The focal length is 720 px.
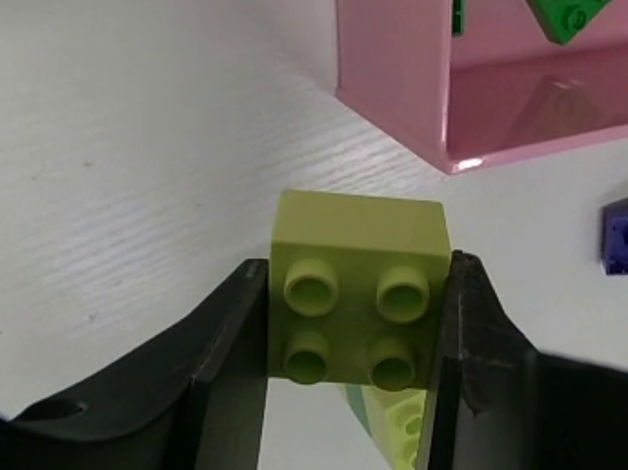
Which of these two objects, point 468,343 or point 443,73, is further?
point 443,73

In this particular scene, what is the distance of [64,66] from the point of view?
212 millimetres

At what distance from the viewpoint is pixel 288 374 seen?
0.443 ft

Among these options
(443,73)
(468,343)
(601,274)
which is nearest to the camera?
(468,343)

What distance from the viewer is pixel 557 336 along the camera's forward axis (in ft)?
1.141

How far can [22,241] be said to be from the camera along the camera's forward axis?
0.229m

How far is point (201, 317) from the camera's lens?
0.112 metres

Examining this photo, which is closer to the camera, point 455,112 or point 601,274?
point 455,112

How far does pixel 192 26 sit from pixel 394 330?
0.132 meters

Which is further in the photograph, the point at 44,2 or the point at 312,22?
the point at 312,22

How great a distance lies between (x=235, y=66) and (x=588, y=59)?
0.139 m

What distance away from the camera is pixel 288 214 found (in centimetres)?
13.4

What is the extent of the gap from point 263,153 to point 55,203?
0.227 feet

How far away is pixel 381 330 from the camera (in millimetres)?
132

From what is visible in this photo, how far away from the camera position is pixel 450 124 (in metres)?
0.210

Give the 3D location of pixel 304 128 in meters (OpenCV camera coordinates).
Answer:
(-0.003, -0.038, 0.250)

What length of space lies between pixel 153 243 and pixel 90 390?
165mm

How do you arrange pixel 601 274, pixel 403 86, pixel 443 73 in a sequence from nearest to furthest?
pixel 443 73 → pixel 403 86 → pixel 601 274

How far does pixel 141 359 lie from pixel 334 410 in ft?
0.738

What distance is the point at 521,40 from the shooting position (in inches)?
10.55

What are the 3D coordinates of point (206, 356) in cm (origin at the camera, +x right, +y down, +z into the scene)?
(-1.4, 1.6, 9.6)

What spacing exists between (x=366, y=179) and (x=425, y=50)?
88 millimetres

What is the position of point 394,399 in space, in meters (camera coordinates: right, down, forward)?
(0.026, 0.053, 0.231)
